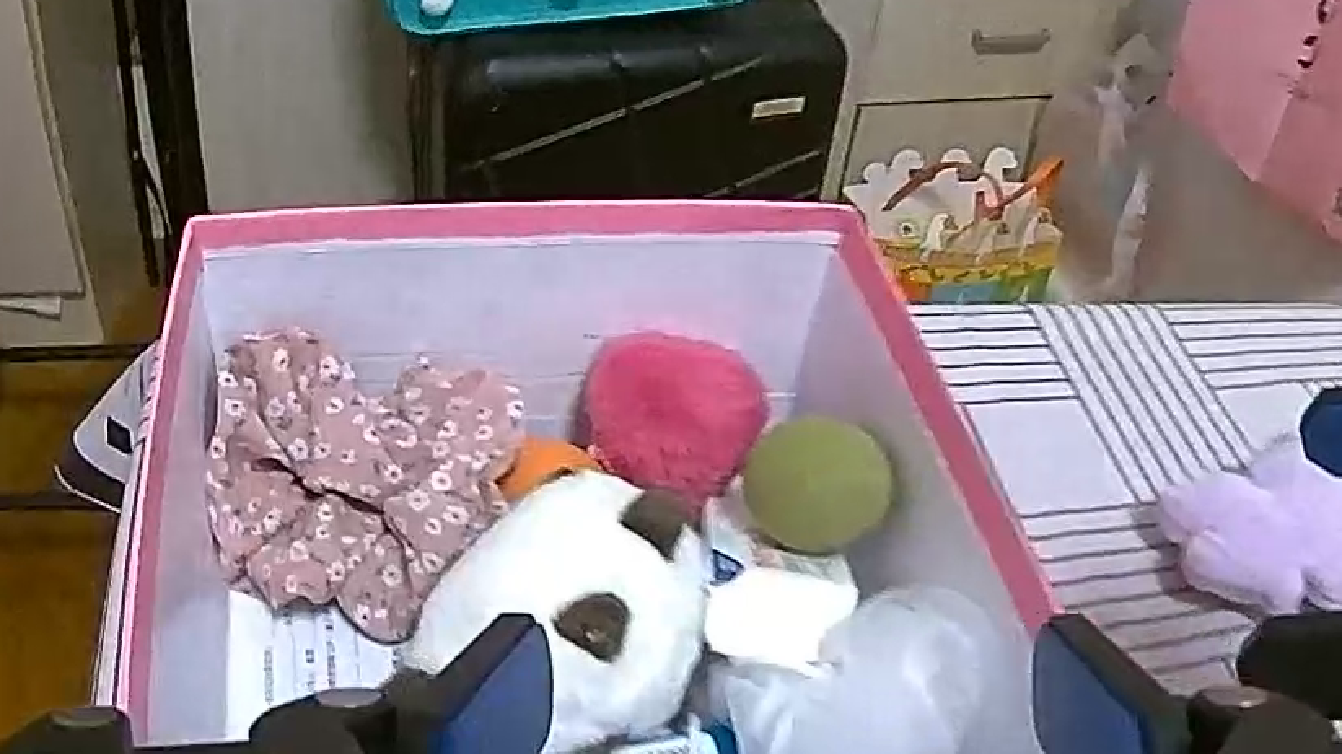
If the green ball at (x=820, y=479) and the floral scrunchie were accidentally swapped, on which side of the floral scrunchie would the green ball at (x=820, y=479) then be, left or right?
left
If the pink fluffy ball at (x=673, y=406) and the floral scrunchie were packed in a box in reverse order from how the photo shows them, which side would the pink fluffy ball at (x=673, y=406) be on, right or left?
left
If the image were mistakenly rotated a full 360 degrees, which side of centre would the pink box at (x=971, y=476) land on, right or left?
right
